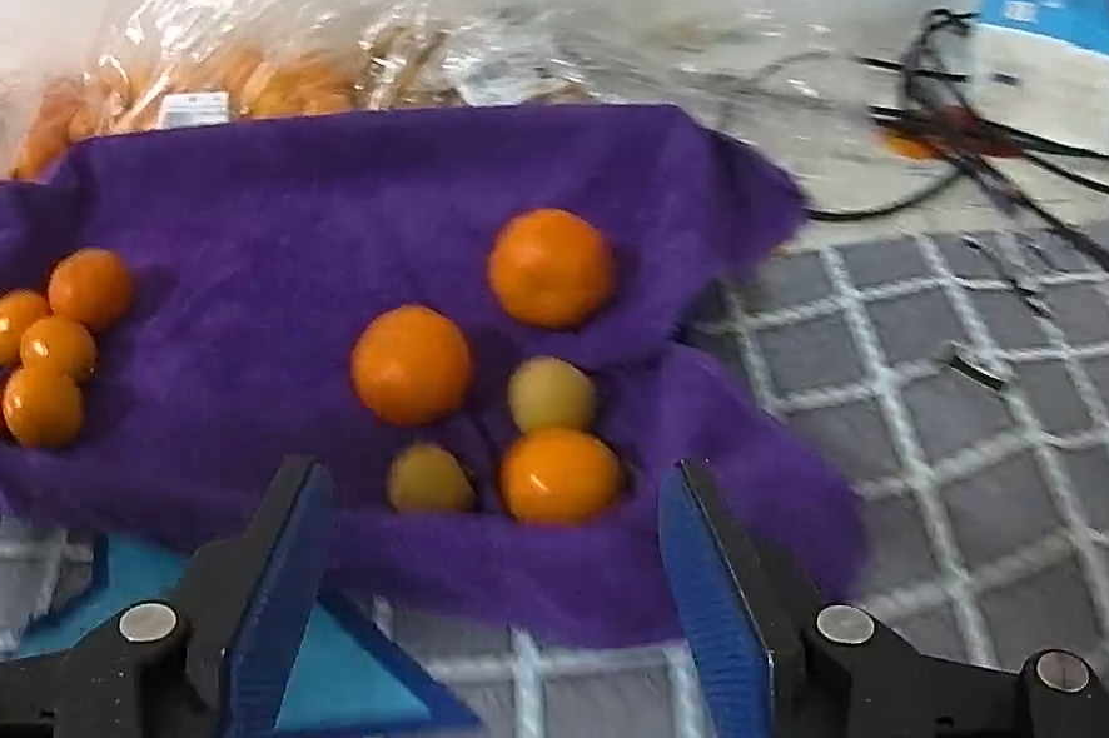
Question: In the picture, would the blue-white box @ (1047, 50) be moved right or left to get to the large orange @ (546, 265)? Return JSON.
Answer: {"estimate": "left"}

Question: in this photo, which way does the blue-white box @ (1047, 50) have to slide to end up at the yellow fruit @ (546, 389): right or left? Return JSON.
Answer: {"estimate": "left"}

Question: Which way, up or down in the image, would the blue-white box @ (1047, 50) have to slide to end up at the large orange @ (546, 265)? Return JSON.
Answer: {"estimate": "down"}

